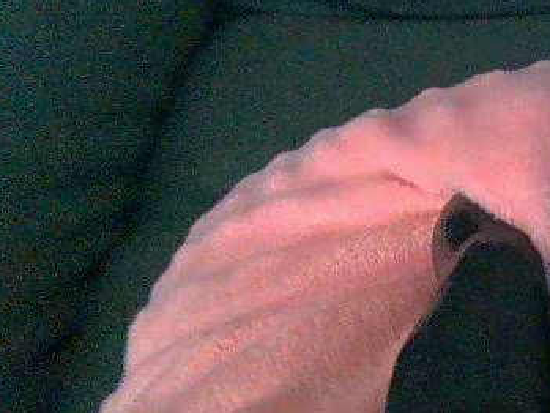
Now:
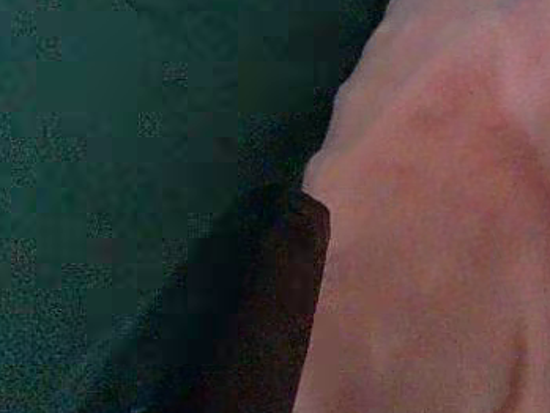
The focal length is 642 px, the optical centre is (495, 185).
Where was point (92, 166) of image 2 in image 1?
[15, 75]
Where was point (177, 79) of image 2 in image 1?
[64, 47]
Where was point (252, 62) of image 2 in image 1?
[107, 54]
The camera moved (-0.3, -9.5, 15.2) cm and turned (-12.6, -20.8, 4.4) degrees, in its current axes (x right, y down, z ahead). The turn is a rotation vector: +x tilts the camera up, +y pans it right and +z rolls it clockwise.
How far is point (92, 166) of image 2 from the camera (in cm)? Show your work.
Same point in image 1: (15, 75)
Lens distortion: too large to triangulate
Depth by eye ~ 15.8 cm
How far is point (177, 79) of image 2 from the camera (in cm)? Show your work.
Same point in image 1: (64, 47)
Lens distortion: too large to triangulate
Depth by eye ~ 18.6 cm
